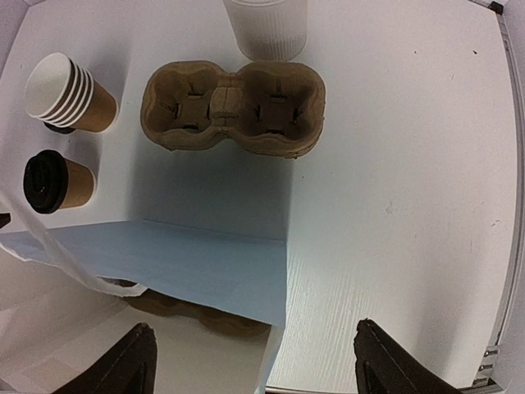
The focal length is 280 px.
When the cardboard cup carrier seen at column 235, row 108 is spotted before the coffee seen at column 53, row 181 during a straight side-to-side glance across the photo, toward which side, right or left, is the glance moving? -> left
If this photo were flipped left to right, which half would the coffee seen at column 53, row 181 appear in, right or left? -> right
